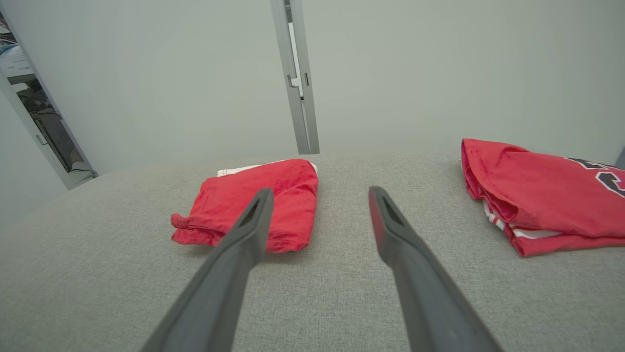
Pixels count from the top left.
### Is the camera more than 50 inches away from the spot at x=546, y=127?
No

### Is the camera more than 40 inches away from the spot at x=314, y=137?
No

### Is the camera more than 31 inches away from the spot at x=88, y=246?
No

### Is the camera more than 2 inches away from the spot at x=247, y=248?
Yes

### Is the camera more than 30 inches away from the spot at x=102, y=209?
No

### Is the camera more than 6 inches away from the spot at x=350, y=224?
Yes

